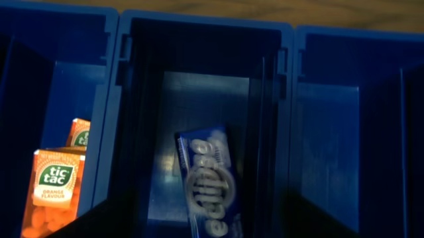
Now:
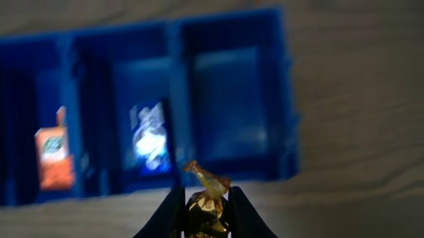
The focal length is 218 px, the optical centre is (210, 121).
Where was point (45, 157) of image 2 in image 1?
[40, 190]
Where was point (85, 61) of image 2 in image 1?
[139, 59]
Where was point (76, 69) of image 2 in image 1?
[126, 70]
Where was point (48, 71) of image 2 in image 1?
[74, 62]
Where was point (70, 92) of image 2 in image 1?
[110, 104]
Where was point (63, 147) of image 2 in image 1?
[71, 183]
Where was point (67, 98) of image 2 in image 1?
[103, 114]
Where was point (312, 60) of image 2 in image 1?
out of view
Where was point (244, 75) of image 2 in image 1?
[340, 120]
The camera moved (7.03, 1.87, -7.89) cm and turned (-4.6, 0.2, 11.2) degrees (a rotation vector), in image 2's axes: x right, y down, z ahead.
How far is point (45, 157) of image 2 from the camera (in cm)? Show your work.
In image 1: (40, 190)
Lens distortion: small
Without the rotation = (40, 190) rotated by (4.6, -0.2, -11.2) degrees = (58, 202)
Parallax in y = 202 - 157 = 45 px
Pixels from centre = 202 - 121 = 81 px
Depth = (focal length · move down - pixels from centre · move ahead) / parallax = (218 · 1.87 - 81 · (-7.89)) / 45 = (407.66 - (-639.09)) / 45 = 1046.75 / 45 = 23.3 cm
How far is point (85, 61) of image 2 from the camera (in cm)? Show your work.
In image 1: (139, 59)
Lens distortion: small
Without the rotation = (139, 59) rotated by (4.6, -0.2, -11.2) degrees = (124, 55)
Parallax in x = 124 - 85 = 39 px
Pixels from centre = 124 - 210 = -86 px
Depth = (focal length · move right - pixels from centre · move ahead) / parallax = (218 · 7.03 - (-86) · (-7.89)) / 39 = (1532.54 - 678.54) / 39 = 854 / 39 = 21.9 cm
